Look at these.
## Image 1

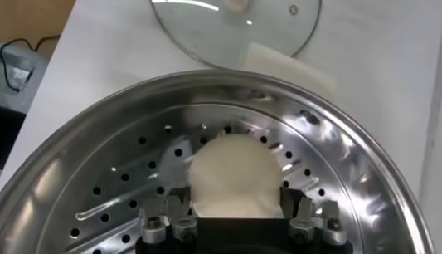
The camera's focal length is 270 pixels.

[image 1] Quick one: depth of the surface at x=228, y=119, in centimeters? ~26.0 centimeters
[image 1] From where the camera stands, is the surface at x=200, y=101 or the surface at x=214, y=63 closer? the surface at x=200, y=101
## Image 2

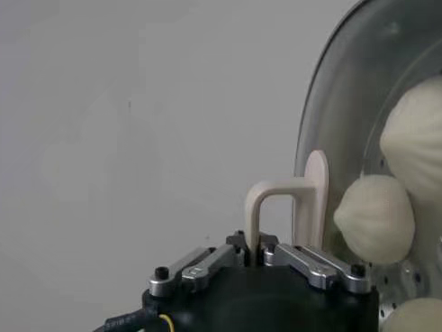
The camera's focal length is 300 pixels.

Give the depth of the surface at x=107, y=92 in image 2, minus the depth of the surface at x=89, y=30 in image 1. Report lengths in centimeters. 12.0 centimeters
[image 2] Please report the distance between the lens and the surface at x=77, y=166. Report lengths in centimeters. ~51.3 centimeters
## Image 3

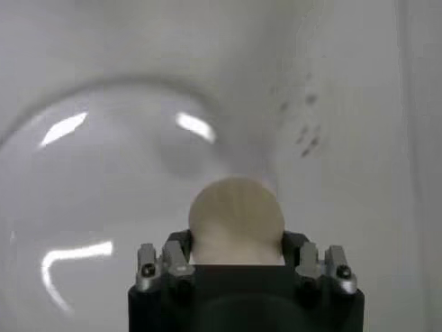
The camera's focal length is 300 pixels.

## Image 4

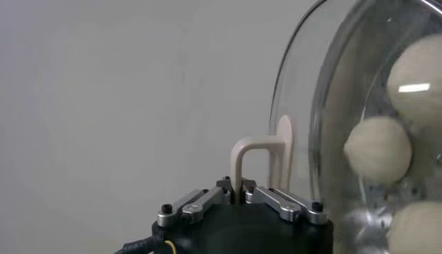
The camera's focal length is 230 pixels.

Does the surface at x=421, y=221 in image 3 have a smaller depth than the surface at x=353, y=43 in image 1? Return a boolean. true
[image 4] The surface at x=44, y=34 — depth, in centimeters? ~52.4 centimeters
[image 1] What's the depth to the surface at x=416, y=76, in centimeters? ~45.9 centimeters
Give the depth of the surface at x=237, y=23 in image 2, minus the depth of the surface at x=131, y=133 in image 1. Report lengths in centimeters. 24.6 centimeters
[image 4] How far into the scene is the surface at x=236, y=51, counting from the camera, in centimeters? ~52.6 centimeters
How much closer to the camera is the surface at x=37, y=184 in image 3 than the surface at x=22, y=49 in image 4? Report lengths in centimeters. 21.2 centimeters
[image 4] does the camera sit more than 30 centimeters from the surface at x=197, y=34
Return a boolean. true
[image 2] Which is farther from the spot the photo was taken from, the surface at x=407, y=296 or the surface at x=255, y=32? the surface at x=255, y=32
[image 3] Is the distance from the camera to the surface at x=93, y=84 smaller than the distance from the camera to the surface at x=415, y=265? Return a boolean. true
